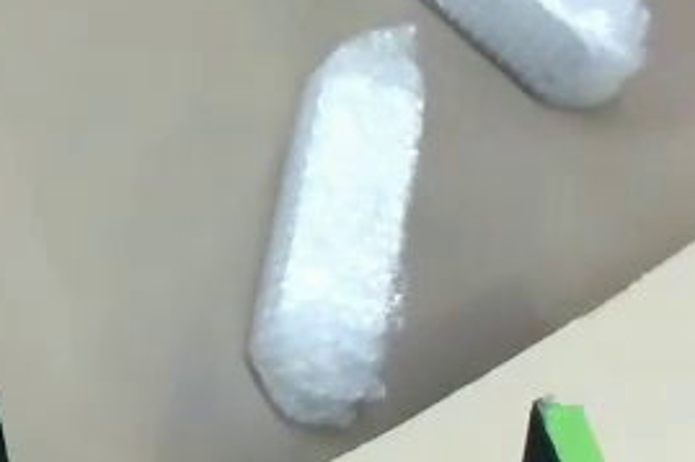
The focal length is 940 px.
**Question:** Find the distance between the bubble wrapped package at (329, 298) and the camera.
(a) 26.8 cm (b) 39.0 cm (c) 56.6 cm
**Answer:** (b) 39.0 cm

